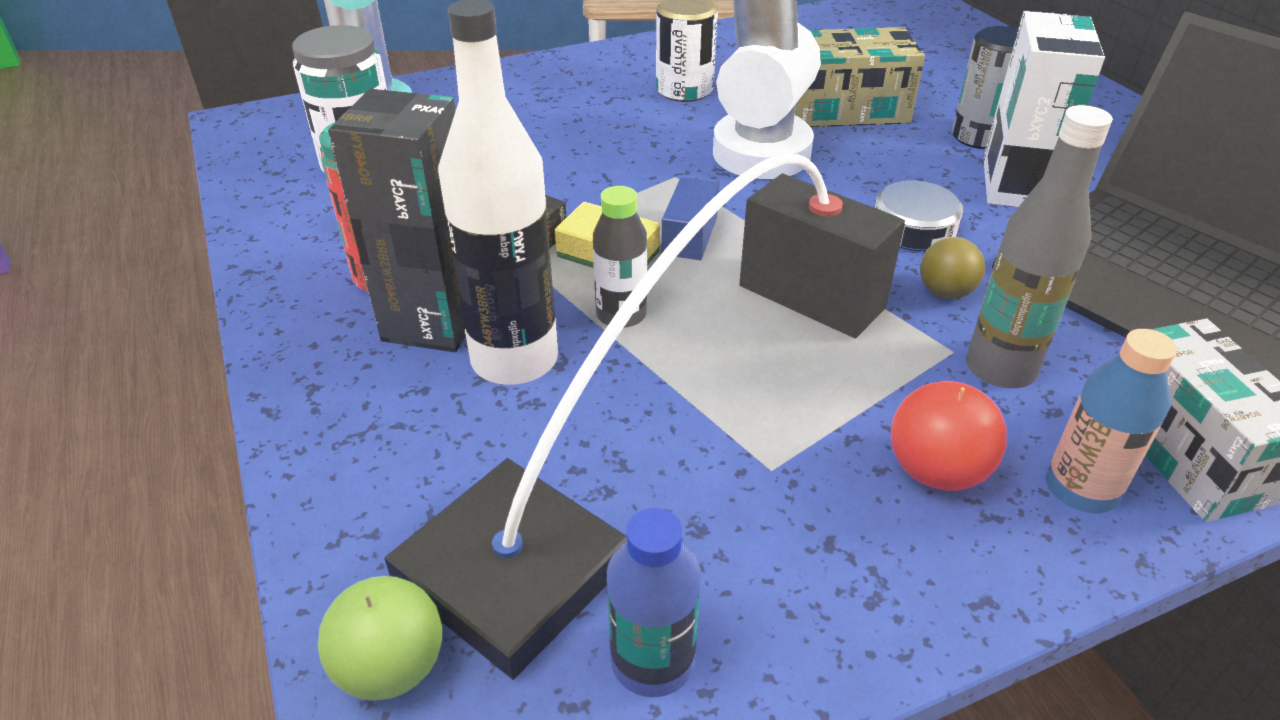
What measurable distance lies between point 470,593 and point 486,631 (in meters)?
0.030

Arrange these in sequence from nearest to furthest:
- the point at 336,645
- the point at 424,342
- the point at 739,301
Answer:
the point at 336,645 → the point at 424,342 → the point at 739,301

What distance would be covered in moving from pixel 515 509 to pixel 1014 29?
814 millimetres

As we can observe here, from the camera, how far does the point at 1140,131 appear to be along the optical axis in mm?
938

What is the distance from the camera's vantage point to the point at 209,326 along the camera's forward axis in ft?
7.149

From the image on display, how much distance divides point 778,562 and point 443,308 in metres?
0.345

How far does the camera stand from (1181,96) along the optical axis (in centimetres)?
90.6

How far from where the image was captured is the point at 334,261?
902 millimetres

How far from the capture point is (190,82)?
3.175 meters

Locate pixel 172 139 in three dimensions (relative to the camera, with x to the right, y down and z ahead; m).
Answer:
(-1.465, -0.691, 2.869)

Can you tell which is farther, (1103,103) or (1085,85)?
(1103,103)

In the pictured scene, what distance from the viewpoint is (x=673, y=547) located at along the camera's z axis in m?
0.485

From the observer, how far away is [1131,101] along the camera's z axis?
45.54 inches

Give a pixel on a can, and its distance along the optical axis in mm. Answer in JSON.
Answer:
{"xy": [922, 212], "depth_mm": 901}

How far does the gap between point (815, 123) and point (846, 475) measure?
55.8cm

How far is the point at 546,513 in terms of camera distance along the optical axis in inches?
24.70

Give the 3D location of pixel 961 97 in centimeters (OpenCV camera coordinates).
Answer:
(37.0, -30.2, 105.4)
